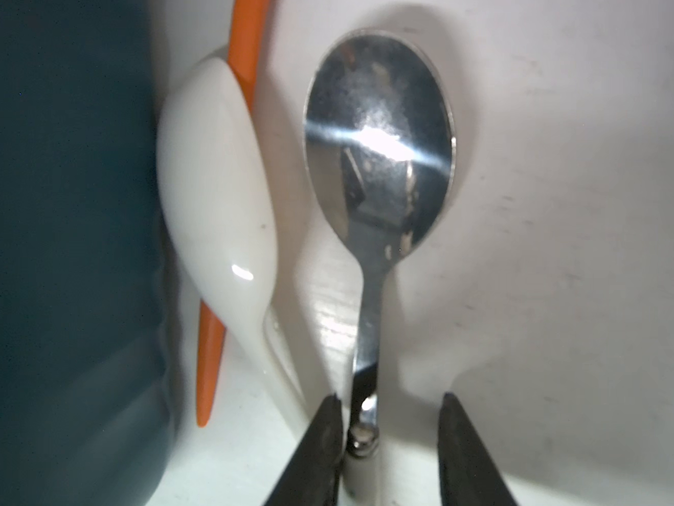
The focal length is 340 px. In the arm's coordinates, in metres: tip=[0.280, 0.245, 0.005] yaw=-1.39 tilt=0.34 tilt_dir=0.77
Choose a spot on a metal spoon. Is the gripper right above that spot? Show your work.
Metal spoon: at (378, 143)
Where the gripper would land: (381, 416)
Gap right in the image ≈ 0.001 m
Gap up in the image ≈ 0.068 m
Image right, in the arm's axes = (cos(yaw), sin(yaw)) = (cos(-1.39), sin(-1.39)) = (0.180, -0.984)
Image up, in the arm's axes = (-sin(yaw), cos(yaw)) = (0.984, 0.180)
Move = gap right × image right + gap up × image up = 0.001 × (0.180, -0.984) + 0.068 × (0.984, 0.180) = (0.067, 0.011) m
New position = tip + move = (0.280, 0.245) + (0.067, 0.011) = (0.347, 0.256) m
Length of the move = √(0.067² + 0.011²) = 0.068 m
Lined up (within 0.02 m)? 0.068 ≥ 0.02, so no
